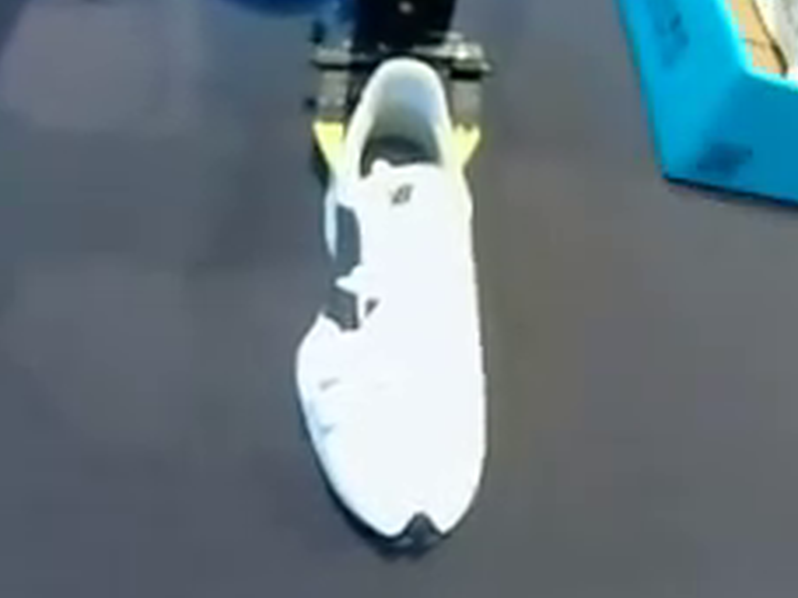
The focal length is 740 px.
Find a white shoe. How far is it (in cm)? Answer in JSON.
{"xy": [397, 347], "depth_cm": 40.6}
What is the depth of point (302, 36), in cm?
57.4
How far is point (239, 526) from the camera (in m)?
0.434
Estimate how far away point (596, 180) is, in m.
0.566
